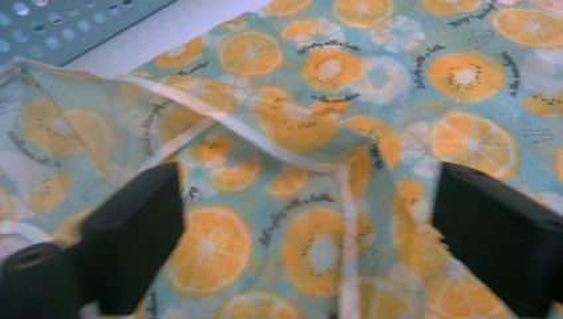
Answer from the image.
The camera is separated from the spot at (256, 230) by 16.6 centimeters.
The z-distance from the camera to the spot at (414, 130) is 18.7 centimeters.
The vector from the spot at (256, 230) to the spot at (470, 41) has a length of 20.6 centimeters.
